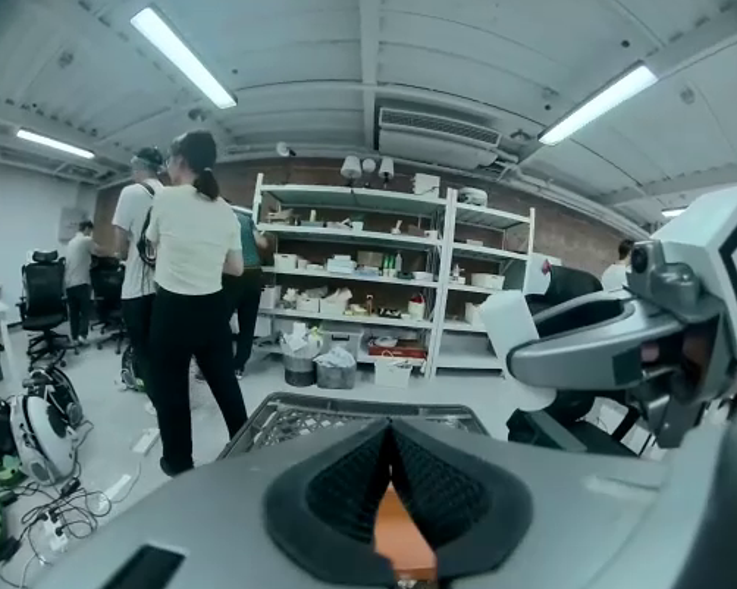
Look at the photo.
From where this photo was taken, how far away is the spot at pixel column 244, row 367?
Its depth is about 1995 millimeters.

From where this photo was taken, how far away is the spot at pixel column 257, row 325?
Its depth is about 2703 millimeters.

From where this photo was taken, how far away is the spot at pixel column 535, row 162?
Its depth is about 2266 millimeters.

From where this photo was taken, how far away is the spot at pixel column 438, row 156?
Its depth is about 2306 millimeters.

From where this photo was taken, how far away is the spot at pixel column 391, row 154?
Its depth is about 2453 millimeters.

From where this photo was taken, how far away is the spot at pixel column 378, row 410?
Its depth is about 591 millimeters.

